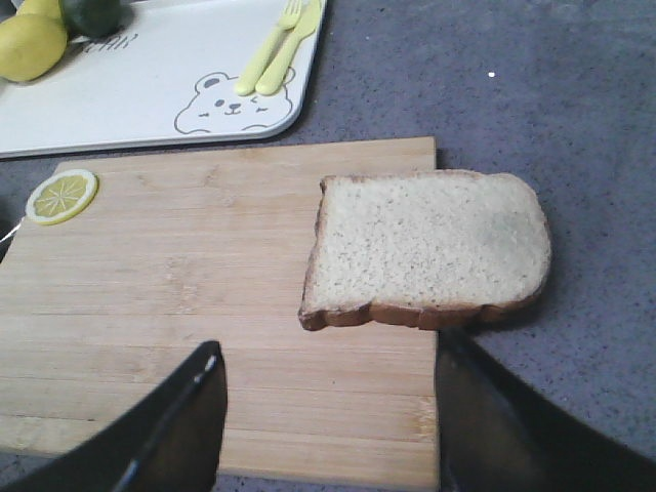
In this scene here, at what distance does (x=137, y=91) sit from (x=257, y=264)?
298mm

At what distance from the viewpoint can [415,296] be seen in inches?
10.99

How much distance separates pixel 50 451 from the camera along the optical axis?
0.283 m

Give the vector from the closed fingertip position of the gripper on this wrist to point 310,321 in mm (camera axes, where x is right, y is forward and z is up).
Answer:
(-11, 172, -18)

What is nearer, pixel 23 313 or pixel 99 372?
pixel 99 372

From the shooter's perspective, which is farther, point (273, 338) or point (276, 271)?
point (276, 271)

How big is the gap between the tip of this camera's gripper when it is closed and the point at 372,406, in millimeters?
158

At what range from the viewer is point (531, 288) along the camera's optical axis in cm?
26.9

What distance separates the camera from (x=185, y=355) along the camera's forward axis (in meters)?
0.305

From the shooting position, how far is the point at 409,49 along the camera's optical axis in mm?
487

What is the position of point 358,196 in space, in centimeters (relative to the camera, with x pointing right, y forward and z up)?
(2.2, 33.4, 2.5)

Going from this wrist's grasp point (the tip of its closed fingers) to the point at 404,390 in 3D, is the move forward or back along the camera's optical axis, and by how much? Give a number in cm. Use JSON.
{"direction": "forward", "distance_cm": 14.8}

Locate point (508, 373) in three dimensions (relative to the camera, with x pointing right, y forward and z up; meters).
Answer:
(0.033, 0.092, -0.025)

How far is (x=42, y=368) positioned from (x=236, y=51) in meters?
0.368

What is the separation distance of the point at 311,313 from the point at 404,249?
0.220 feet

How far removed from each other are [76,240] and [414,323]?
0.261m

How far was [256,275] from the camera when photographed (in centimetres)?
33.1

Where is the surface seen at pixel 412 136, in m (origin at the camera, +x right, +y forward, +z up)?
(0.071, 0.410, 0.079)

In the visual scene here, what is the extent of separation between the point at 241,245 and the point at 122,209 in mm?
112

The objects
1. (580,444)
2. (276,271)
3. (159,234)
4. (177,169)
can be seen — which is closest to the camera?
(580,444)

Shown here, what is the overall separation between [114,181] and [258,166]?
0.408 ft

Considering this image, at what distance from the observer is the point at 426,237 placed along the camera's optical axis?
30.2 centimetres

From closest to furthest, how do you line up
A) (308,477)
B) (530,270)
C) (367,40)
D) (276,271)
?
1. (308,477)
2. (530,270)
3. (276,271)
4. (367,40)

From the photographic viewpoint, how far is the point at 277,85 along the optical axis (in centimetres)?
48.0

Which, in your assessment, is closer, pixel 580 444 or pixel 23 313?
pixel 580 444

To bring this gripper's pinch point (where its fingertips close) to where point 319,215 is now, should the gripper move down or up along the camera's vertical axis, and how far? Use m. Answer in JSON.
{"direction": "up", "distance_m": 0.044}

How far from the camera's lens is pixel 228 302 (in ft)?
1.056
